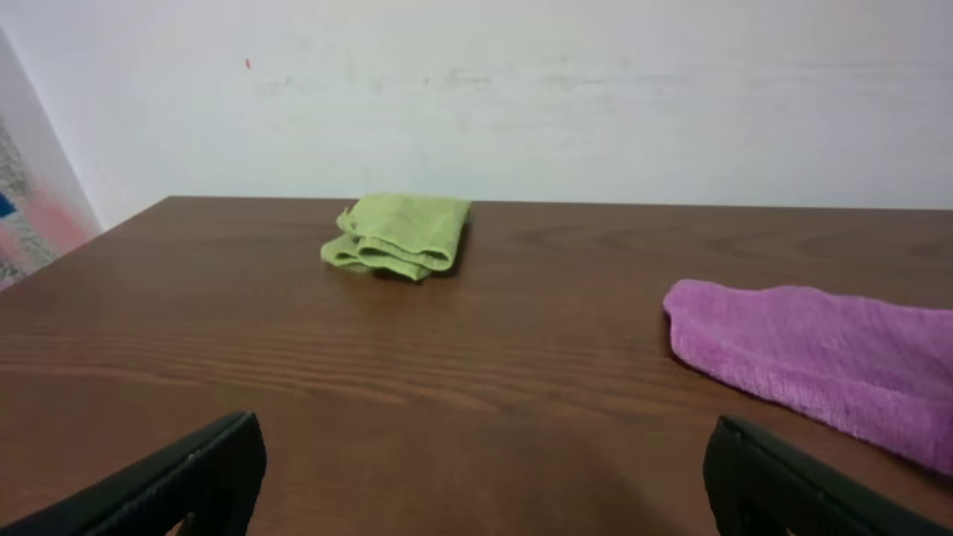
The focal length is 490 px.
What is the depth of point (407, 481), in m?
0.282
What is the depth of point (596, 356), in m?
0.366
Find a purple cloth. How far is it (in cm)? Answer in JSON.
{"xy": [845, 356], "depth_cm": 35.0}
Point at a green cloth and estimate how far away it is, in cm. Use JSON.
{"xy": [402, 228], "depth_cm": 48.3}
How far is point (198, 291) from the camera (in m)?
0.475
